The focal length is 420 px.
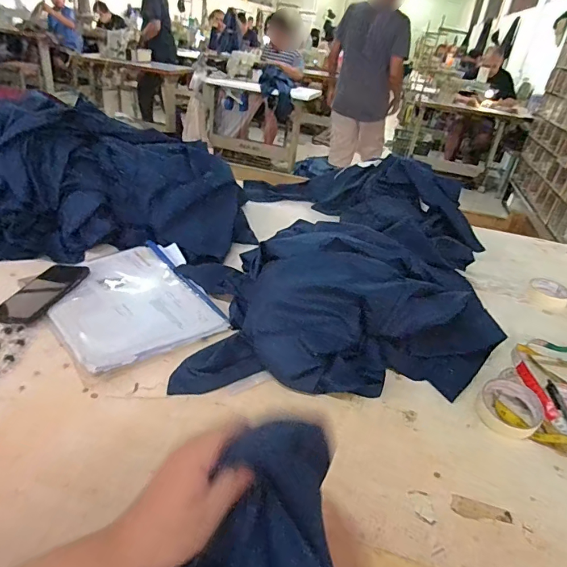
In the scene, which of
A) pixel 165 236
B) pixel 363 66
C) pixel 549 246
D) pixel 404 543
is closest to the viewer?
pixel 404 543

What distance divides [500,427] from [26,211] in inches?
38.41

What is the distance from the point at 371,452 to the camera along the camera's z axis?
53.4cm

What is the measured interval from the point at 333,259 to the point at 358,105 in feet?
7.29

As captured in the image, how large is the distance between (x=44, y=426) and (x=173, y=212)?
511mm

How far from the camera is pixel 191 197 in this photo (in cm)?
94.3

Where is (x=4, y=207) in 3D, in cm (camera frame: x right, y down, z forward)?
(-59.6, -16.3, 91.8)

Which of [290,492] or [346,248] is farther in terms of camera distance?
[346,248]

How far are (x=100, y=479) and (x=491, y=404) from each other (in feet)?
1.71

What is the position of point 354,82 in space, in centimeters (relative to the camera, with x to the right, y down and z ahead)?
(43.2, -121.6, 252.8)

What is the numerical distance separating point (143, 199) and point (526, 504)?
2.801 feet

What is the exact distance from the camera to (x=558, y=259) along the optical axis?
1.08m

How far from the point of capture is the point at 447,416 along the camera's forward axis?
0.60 metres

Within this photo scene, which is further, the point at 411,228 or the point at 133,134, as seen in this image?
the point at 133,134

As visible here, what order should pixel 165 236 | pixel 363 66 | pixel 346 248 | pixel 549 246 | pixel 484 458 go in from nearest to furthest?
pixel 484 458, pixel 346 248, pixel 165 236, pixel 549 246, pixel 363 66

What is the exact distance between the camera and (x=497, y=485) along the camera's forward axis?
0.51m

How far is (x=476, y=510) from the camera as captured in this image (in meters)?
0.48

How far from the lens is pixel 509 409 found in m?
0.60

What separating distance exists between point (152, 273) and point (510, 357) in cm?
64.2

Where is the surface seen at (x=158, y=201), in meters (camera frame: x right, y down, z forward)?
(-0.272, -0.180, 0.930)

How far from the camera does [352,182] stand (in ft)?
3.84

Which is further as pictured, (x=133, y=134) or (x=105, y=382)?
(x=133, y=134)

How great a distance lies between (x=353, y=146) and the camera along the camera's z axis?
2.75 m
